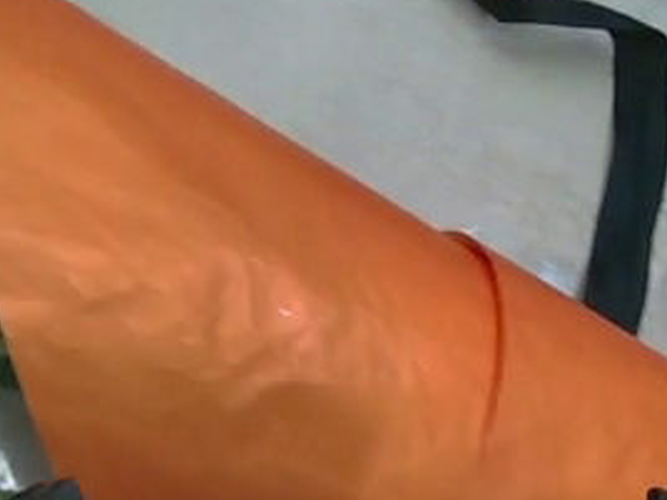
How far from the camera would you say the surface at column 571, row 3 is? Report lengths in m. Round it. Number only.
0.34
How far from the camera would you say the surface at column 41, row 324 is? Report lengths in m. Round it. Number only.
0.19
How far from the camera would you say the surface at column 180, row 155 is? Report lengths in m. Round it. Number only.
0.21
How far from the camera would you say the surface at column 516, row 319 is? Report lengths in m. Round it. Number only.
0.24
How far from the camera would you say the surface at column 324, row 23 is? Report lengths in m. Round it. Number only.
0.33
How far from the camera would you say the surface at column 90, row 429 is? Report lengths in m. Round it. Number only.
0.20
